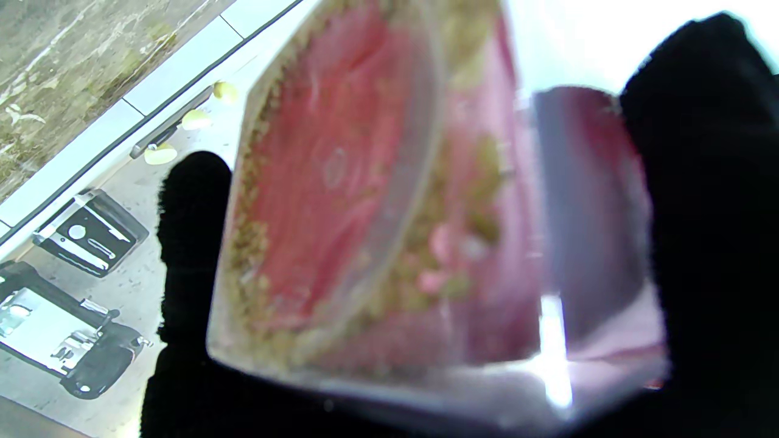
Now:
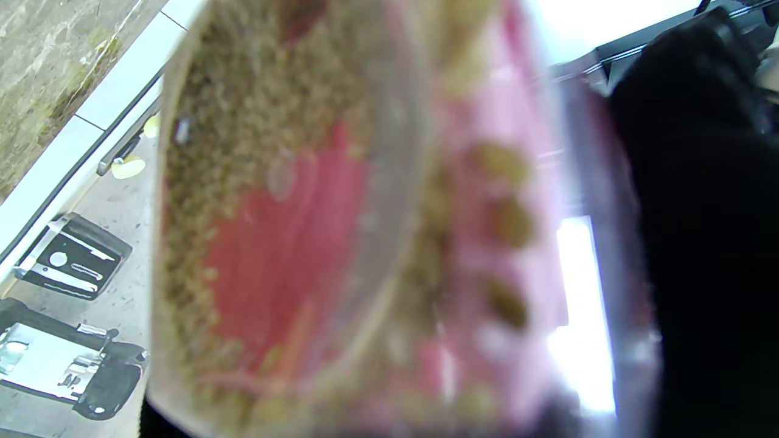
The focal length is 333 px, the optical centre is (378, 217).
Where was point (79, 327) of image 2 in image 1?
[83, 302]
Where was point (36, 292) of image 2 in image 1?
[49, 261]
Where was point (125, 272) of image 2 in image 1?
[138, 255]
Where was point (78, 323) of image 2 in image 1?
[83, 298]
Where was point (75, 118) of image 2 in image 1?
[121, 101]
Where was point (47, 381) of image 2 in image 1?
[41, 350]
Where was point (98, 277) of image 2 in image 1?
[111, 256]
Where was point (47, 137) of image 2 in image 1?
[93, 115]
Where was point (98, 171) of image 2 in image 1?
[132, 154]
